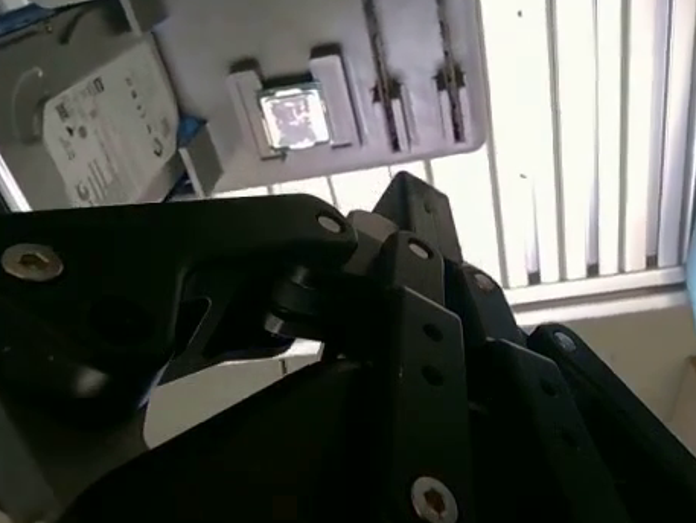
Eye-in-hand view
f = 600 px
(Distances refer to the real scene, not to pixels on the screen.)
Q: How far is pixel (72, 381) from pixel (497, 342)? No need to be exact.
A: Looks like 63 mm.
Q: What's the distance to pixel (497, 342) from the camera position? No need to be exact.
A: It's 100 mm away.
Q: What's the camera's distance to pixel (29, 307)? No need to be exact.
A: 70 mm.
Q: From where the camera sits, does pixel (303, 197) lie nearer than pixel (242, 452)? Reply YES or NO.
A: NO
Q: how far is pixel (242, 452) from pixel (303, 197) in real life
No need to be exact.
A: roughly 58 mm
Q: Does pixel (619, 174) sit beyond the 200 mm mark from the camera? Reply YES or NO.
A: YES
